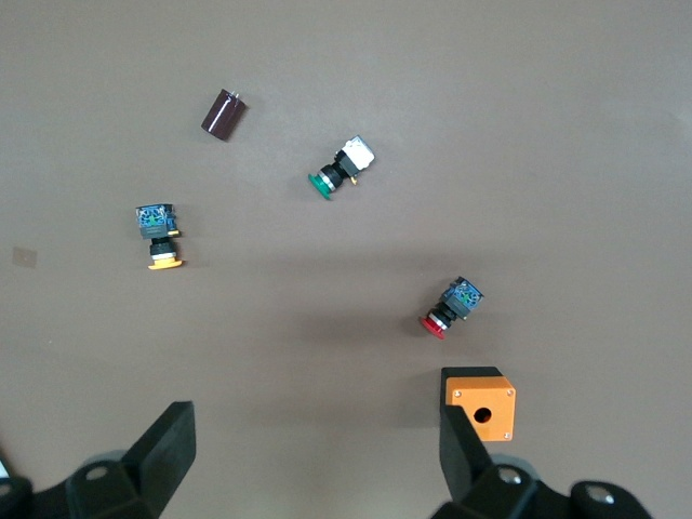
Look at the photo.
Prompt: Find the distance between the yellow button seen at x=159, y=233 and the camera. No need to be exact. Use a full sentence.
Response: Relative to the camera, the yellow button seen at x=159, y=233 sits at a depth of 500mm.

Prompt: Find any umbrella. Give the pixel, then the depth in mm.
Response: I don't see any umbrella in this image.

